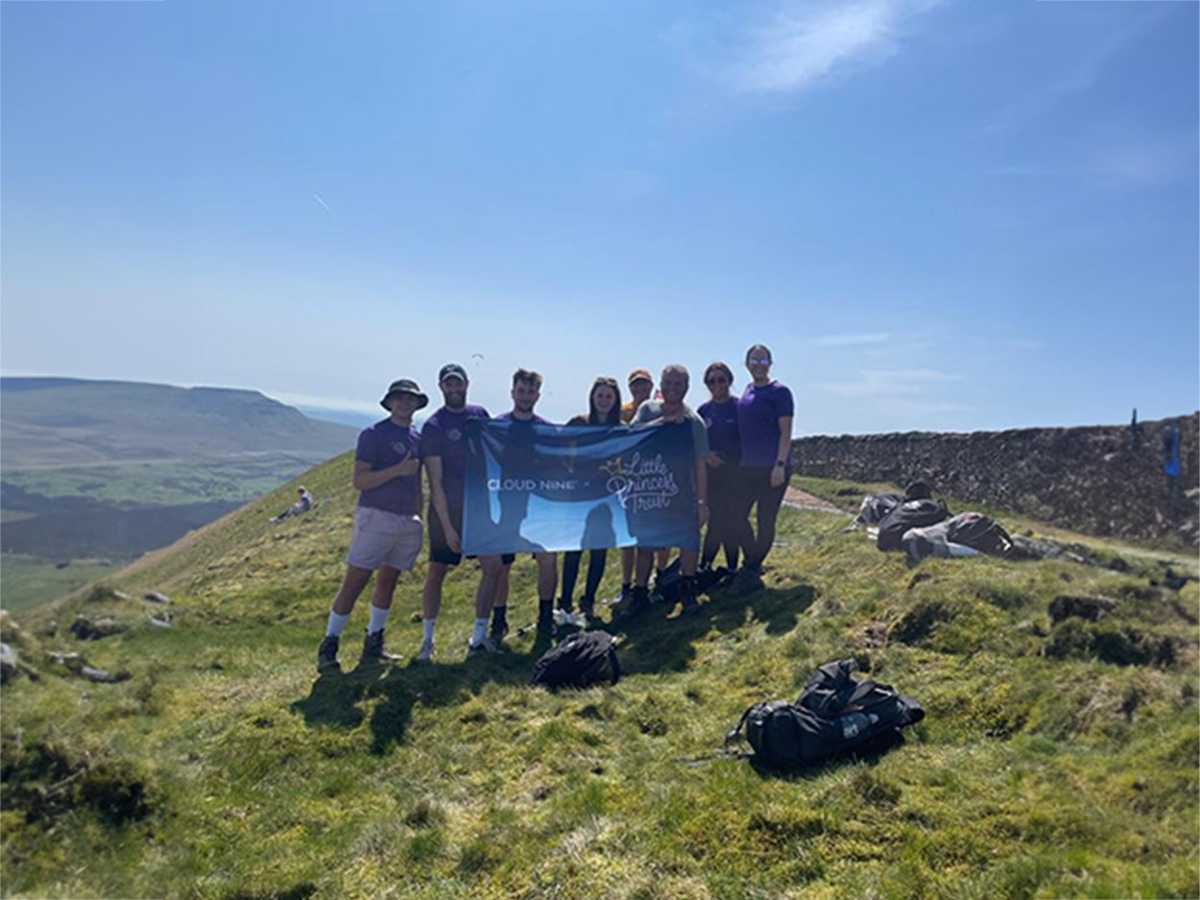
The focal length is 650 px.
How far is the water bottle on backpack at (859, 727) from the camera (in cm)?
546.9
